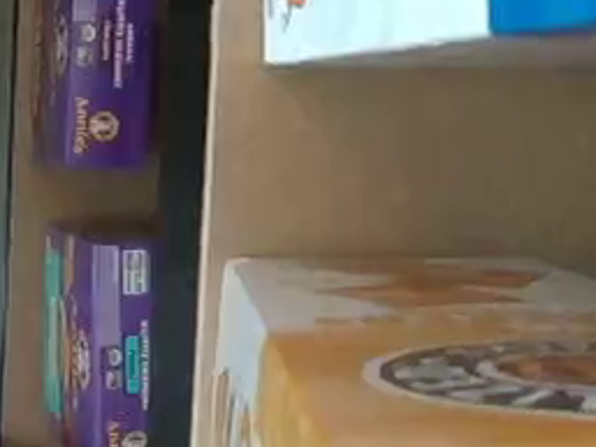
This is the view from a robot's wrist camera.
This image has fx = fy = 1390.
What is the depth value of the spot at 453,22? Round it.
21 cm, roughly.
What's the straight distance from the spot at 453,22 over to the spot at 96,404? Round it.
Best guess: 60 cm.
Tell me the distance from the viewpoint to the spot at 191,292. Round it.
Looks like 36 cm.
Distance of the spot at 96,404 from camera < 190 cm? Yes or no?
Yes.
